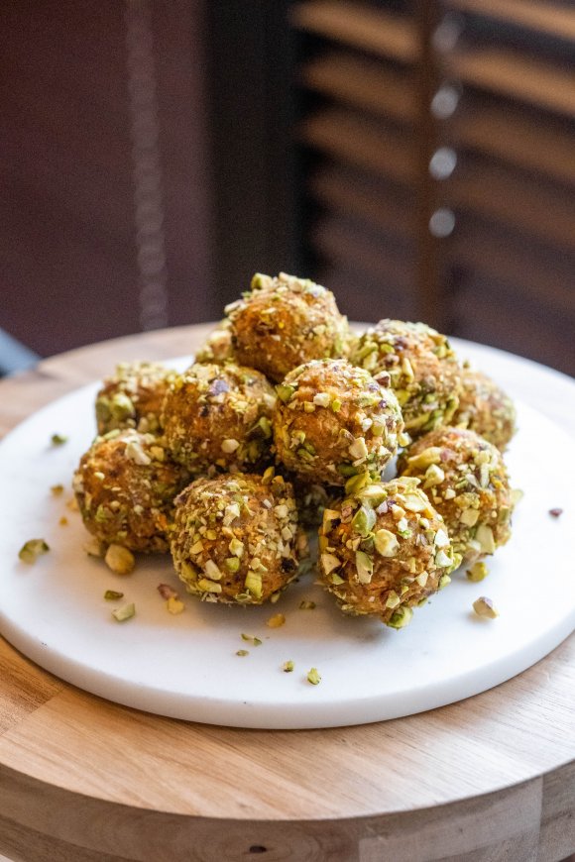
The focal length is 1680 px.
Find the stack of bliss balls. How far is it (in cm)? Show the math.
Location: (302, 457)
Edges: (85, 454), (502, 463)
Apparent size = sqrt((502 - 85)^2 + (463 - 454)^2) = 417 px
Physical size ≈ 11.8 cm
Distance from the camera = focal length * physical size / apparent size = 1680 * 11.8 / 417 = 47.5 cm
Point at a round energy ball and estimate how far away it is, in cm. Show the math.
Location: (385, 551)
Edges: (367, 612), (404, 480)
Apparent size = sqrt((404 - 367)^2 + (612 - 480)^2) = 137 px
Physical size ≈ 3.7 cm
Distance from the camera = focal length * physical size / apparent size = 1680 * 3.7 / 137 = 45.4 cm
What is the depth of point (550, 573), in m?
0.49
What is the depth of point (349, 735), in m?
0.44
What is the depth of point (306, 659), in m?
0.46
